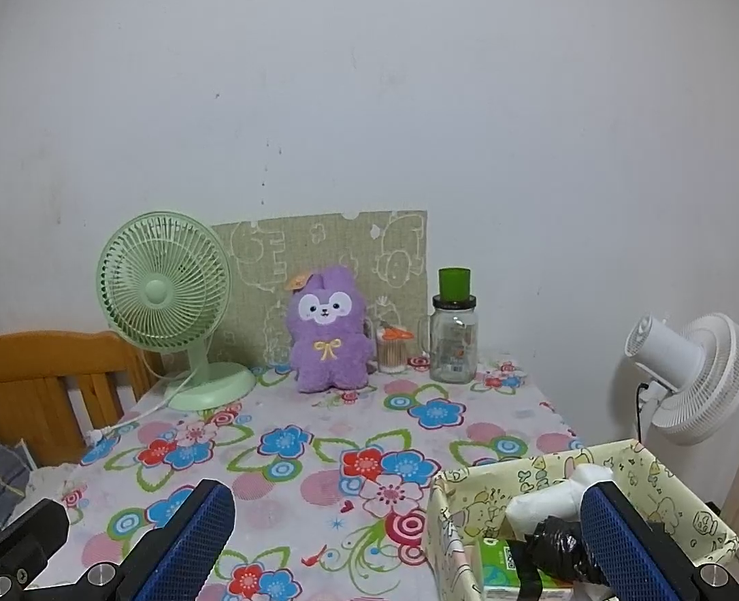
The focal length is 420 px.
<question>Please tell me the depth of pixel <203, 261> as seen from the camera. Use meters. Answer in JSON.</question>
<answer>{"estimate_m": 0.568}</answer>
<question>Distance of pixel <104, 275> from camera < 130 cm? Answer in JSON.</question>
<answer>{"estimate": true}</answer>
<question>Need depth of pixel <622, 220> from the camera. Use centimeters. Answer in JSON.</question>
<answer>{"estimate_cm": 76.0}</answer>
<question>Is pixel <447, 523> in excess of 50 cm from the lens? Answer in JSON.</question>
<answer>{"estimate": false}</answer>
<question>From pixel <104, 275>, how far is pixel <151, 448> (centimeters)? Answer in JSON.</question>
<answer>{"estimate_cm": 26.6}</answer>
